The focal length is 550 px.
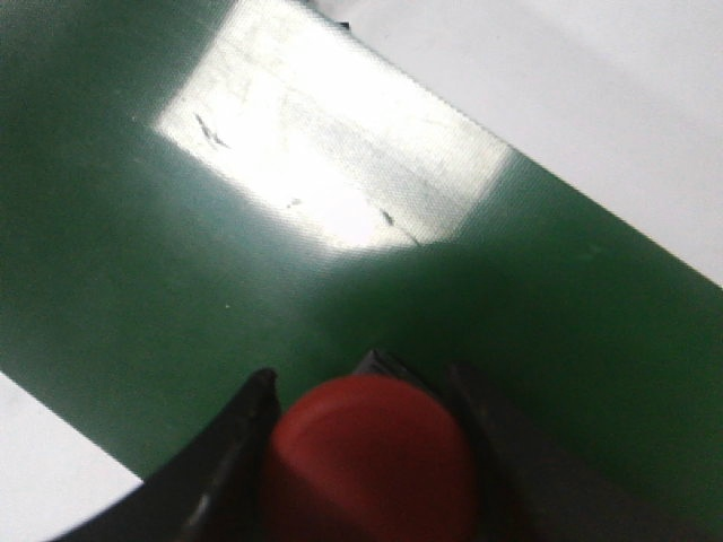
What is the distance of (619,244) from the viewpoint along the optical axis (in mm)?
161

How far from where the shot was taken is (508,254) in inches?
6.45

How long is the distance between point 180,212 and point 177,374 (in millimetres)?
50

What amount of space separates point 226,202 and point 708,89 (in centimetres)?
20.5

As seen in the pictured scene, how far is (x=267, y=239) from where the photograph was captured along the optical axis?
170 millimetres

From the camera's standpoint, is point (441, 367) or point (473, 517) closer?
point (473, 517)

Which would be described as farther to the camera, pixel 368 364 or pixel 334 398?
pixel 368 364

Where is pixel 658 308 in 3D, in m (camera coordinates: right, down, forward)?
(0.086, 0.015, 0.160)

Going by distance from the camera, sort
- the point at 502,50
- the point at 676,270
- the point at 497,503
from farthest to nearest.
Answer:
the point at 502,50, the point at 676,270, the point at 497,503

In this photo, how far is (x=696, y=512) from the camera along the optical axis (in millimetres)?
159

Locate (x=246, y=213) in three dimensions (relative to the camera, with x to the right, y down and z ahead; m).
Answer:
(-0.034, -0.014, 0.171)

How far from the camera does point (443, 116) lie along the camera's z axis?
16.6 cm

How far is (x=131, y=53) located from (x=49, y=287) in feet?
0.256

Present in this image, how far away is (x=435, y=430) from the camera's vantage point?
0.291ft

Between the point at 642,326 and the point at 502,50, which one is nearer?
the point at 642,326

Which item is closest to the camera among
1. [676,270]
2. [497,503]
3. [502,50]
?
[497,503]

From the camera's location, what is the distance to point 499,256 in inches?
6.46

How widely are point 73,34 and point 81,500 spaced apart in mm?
193

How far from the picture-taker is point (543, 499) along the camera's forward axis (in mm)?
68

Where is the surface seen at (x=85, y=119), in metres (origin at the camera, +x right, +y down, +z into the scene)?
(-0.086, -0.044, 0.177)

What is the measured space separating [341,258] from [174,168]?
0.059 m

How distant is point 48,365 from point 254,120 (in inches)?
3.96

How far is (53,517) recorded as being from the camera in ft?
0.813
